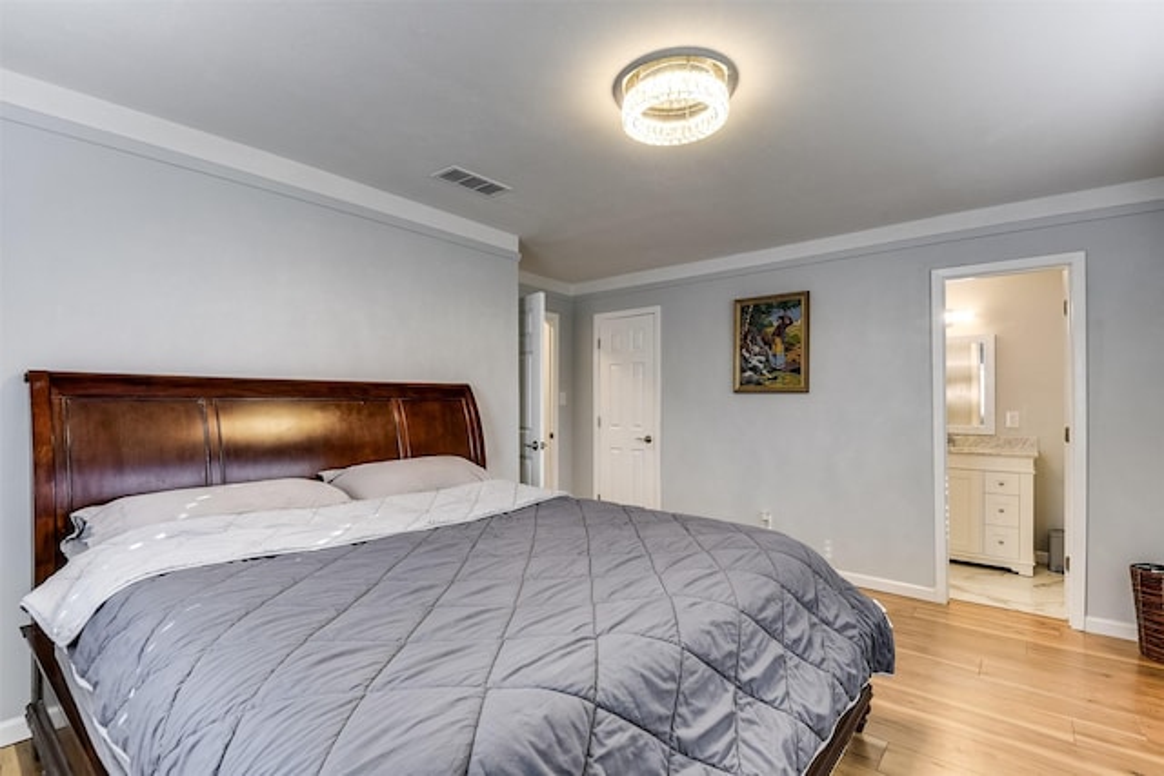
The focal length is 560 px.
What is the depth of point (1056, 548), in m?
4.246
